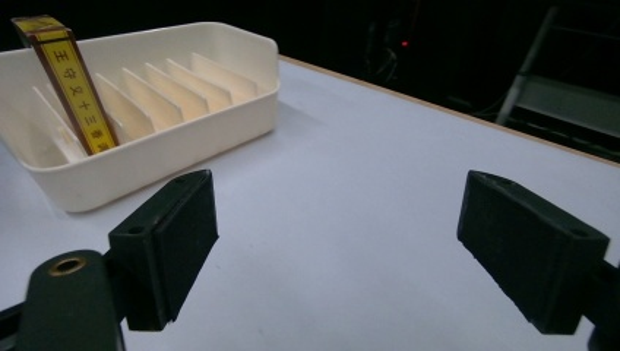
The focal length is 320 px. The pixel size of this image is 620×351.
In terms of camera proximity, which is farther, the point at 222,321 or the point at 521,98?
the point at 521,98

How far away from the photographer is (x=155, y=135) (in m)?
0.247

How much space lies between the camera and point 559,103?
1.392 meters

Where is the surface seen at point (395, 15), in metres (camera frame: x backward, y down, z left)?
(-1.790, -0.905, -0.487)

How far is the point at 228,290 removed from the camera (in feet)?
0.666

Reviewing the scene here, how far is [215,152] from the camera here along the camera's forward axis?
1.004 feet

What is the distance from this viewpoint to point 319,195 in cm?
27.6

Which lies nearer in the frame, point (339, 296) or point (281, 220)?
point (339, 296)

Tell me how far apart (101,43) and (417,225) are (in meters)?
0.339

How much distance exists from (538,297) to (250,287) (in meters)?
0.167

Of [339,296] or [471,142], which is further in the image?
[471,142]

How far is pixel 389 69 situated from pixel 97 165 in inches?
73.90

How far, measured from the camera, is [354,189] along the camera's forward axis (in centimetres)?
28.5

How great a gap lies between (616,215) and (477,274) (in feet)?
0.522

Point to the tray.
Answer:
(168, 157)

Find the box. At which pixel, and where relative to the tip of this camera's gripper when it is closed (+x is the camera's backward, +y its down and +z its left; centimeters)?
(69, 91), offset (-10.9, -6.5, 17.8)

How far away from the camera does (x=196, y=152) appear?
0.946ft

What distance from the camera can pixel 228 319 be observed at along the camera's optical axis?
0.188m

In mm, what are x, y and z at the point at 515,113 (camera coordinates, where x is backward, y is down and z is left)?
(-1520, -298, -992)
